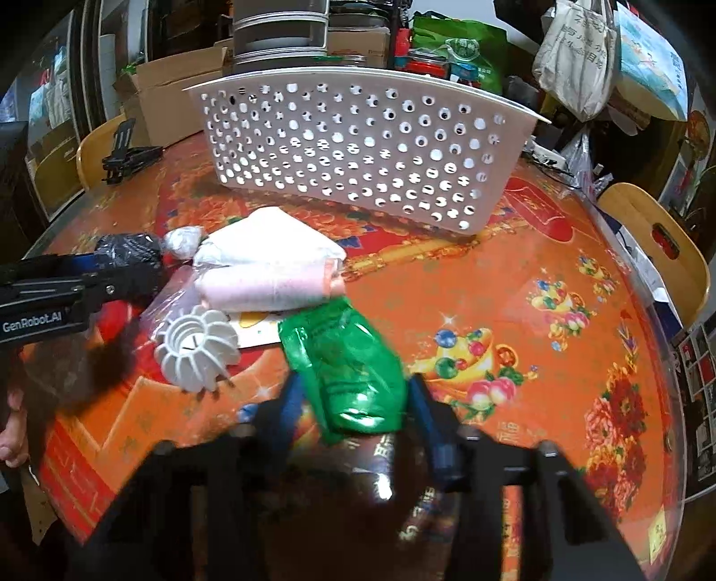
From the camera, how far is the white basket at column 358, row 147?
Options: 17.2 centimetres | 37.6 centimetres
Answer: 17.2 centimetres
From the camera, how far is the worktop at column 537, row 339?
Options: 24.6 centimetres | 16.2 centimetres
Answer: 16.2 centimetres
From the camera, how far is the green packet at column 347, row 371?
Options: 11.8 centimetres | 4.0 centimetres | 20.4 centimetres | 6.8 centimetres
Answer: 11.8 centimetres
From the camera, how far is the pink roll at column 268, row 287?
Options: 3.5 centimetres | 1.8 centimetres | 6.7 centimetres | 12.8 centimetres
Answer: 12.8 centimetres
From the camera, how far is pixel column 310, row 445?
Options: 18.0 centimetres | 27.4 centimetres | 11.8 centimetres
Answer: 11.8 centimetres
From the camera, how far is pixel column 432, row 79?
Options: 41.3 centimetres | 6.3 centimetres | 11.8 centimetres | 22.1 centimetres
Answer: 11.8 centimetres
